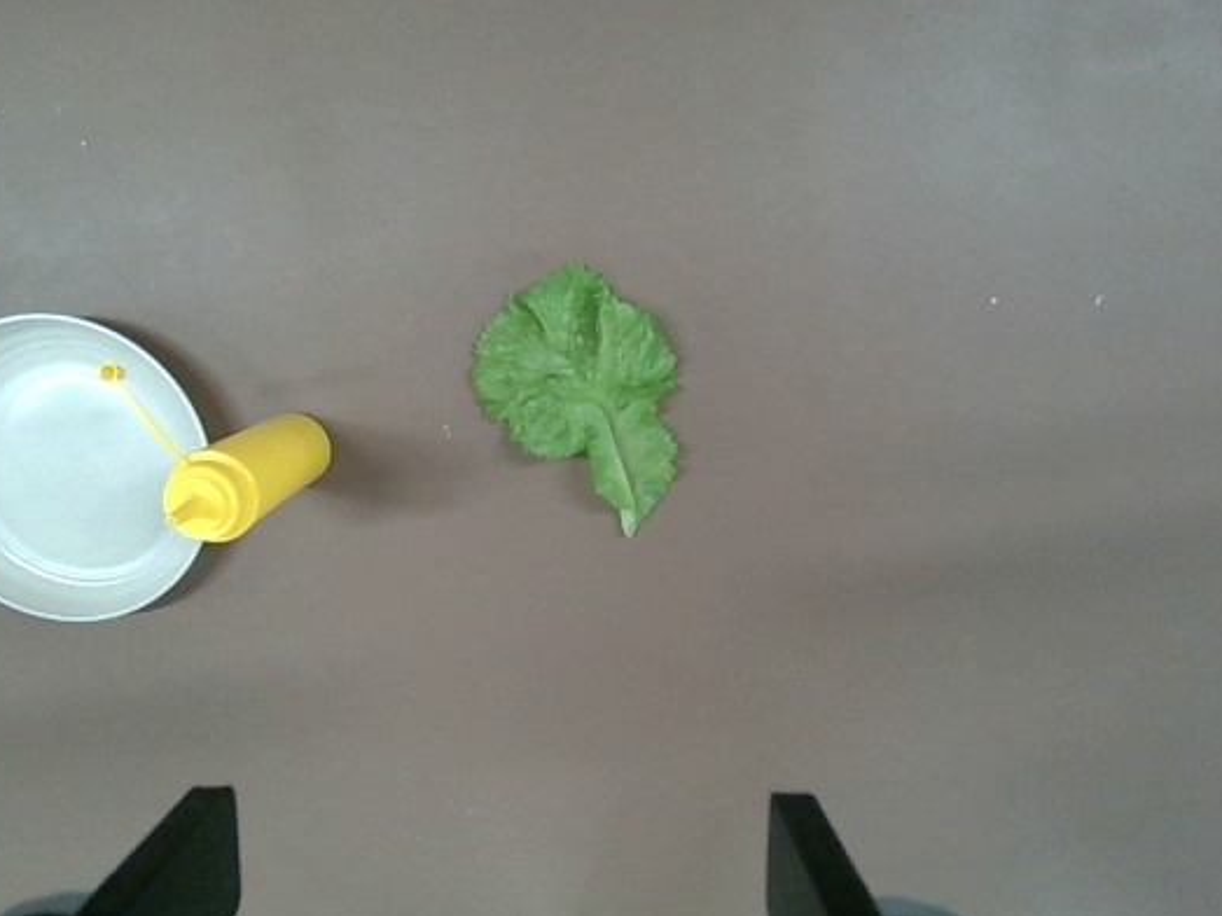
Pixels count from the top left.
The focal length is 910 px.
> is a 83 millimeters opening between the fingers wide enough for the leaf?
no
> To end up at the plate at <33, 463>, should the leaf be nudged left or right?
left
